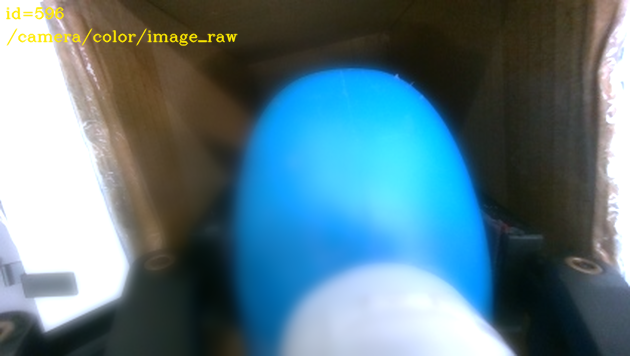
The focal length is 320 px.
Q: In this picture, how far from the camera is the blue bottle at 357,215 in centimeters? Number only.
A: 6.7
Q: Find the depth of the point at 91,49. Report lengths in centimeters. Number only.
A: 6.2
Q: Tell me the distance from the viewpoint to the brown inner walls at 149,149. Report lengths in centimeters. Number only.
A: 7.6
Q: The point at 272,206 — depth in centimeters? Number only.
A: 7.2
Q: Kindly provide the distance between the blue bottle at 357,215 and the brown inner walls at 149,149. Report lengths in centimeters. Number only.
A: 5.1
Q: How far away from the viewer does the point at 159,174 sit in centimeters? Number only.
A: 7.9
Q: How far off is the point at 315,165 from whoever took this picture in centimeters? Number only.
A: 7.1
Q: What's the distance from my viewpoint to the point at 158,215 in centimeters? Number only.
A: 7.6
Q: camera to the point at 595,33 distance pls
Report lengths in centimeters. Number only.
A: 6.0
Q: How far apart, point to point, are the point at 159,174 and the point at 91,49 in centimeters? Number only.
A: 3.0
